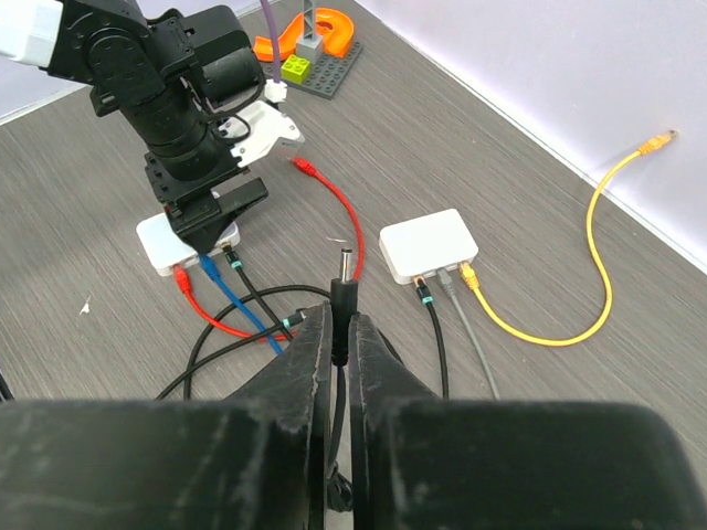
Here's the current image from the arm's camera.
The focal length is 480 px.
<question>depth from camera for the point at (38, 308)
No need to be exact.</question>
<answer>0.52m</answer>
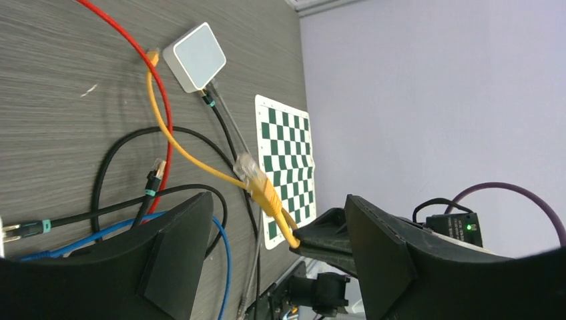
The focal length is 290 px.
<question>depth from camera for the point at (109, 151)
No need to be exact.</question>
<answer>0.32m</answer>
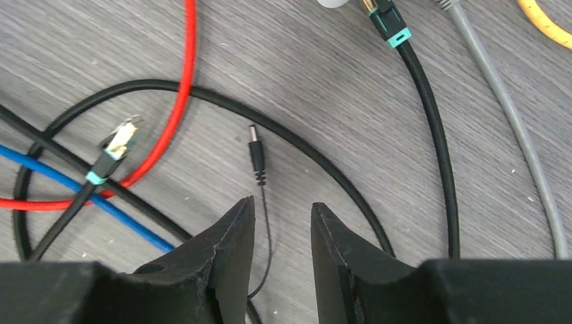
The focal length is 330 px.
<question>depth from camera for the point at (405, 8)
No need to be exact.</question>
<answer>0.18m</answer>
